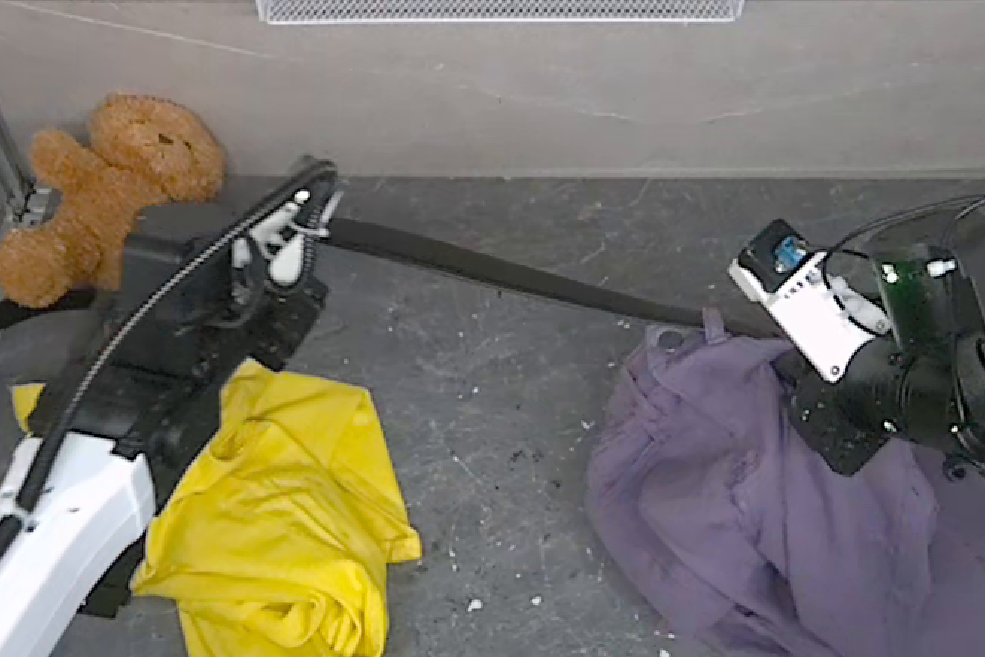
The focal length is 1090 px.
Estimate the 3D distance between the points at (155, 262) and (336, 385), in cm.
47.3
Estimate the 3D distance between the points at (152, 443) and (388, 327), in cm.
54.7
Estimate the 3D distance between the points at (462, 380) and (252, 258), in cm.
39.2
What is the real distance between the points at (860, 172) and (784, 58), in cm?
20.1
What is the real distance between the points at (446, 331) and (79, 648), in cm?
43.9
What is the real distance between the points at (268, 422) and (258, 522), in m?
0.127
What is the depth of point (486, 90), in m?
1.175
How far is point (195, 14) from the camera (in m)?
1.088
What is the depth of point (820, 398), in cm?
63.1
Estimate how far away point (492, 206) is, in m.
1.219
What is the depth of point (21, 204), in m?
1.242
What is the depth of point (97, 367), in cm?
53.9
